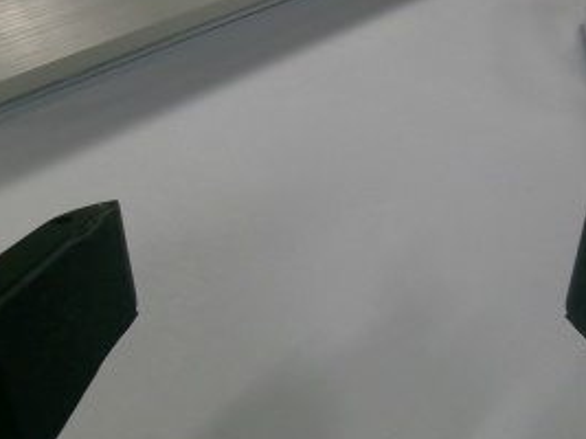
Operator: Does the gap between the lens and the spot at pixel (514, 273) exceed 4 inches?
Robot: yes
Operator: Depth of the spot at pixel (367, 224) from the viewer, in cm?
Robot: ~18.5 centimetres
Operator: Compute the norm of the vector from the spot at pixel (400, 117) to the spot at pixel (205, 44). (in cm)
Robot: ~11.2 centimetres
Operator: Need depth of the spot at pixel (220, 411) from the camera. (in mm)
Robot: ~139 millimetres
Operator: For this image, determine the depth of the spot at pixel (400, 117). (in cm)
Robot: ~22.6 centimetres
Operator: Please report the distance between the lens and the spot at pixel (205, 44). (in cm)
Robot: ~25.9 centimetres
